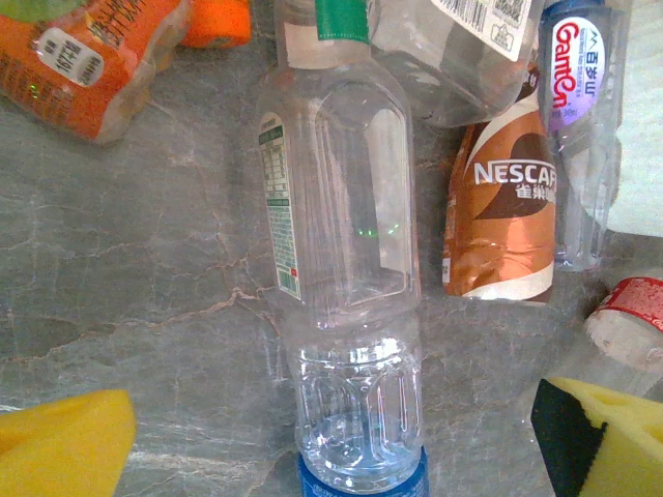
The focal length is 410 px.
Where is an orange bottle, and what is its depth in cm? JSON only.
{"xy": [93, 57], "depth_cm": 11.0}
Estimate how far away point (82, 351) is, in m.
0.169
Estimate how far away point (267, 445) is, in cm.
21.4
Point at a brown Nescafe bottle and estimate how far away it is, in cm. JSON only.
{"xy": [502, 206], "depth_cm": 21.1}
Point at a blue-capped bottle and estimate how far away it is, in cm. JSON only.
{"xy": [575, 124], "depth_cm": 23.7}
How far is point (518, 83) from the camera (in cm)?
20.2
